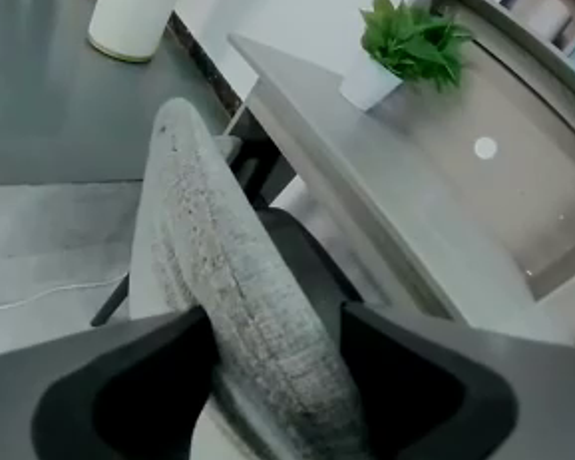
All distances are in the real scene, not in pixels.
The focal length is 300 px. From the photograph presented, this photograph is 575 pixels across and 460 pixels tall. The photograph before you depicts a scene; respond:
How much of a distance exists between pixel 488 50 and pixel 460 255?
1.592 ft

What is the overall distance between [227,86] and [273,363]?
1.176 meters

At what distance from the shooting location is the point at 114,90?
788 mm

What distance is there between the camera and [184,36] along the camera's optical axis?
121.3 centimetres

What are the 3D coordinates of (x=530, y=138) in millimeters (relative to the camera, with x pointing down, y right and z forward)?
(-168, 525, 528)

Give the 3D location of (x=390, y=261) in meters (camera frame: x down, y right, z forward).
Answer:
(0.040, 0.122, 0.356)

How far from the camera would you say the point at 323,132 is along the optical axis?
378 mm

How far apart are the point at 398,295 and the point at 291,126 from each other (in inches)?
10.58

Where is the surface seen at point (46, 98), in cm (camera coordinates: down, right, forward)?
(-32.2, -65.3, 61.4)

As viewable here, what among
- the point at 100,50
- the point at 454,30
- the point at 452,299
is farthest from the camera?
the point at 100,50

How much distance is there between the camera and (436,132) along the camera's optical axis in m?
0.654

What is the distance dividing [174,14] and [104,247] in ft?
4.182

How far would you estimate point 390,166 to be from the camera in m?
0.450

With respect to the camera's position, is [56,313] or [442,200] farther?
[56,313]

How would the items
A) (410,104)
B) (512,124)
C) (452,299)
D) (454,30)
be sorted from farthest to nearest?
1. (410,104)
2. (512,124)
3. (454,30)
4. (452,299)

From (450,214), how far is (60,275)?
85.7 centimetres

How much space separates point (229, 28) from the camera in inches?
40.19

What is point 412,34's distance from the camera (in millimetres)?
448

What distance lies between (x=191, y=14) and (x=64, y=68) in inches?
29.41

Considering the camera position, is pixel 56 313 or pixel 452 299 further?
pixel 56 313

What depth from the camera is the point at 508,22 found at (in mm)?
410

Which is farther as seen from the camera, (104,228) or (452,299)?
(104,228)

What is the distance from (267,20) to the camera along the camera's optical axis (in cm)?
89.8
